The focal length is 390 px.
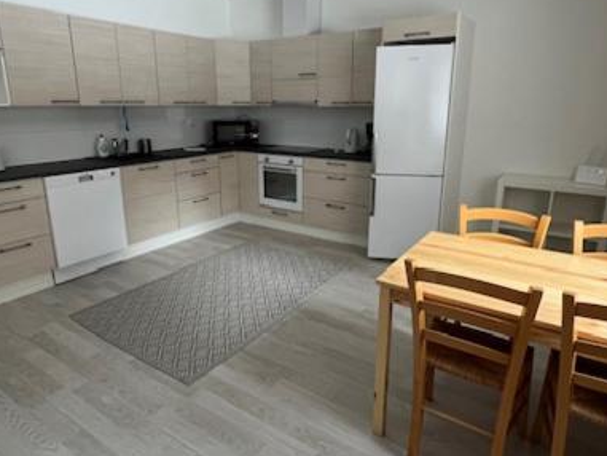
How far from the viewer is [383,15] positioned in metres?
3.84

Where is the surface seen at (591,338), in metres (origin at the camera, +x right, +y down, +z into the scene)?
(0.87, 0.33, 1.21)

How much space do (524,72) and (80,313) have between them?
4050 mm

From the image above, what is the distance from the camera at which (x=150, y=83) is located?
3753 mm

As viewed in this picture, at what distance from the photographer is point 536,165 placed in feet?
11.3

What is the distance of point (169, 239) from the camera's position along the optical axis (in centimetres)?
416

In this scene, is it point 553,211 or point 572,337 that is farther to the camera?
point 553,211

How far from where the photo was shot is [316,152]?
14.0 feet

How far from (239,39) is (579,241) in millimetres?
4353

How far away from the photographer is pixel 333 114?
14.4 feet

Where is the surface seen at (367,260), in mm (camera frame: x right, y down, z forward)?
(607, 296, 3755)

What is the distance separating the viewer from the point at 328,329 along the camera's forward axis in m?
2.63

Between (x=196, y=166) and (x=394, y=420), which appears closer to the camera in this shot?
(x=394, y=420)

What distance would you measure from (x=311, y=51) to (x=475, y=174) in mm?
2075

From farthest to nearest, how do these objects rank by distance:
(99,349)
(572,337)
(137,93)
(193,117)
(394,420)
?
1. (193,117)
2. (137,93)
3. (99,349)
4. (394,420)
5. (572,337)

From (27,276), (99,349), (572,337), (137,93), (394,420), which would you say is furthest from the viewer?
(137,93)

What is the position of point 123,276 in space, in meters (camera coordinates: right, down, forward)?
(-1.56, 0.41, 3.39)

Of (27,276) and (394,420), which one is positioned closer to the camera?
(394,420)

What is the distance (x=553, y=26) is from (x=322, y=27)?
87.2 inches

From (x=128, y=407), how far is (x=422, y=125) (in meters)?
2.89

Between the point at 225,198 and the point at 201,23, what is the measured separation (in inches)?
84.3

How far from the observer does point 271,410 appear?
1955 mm

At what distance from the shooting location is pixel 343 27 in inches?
162
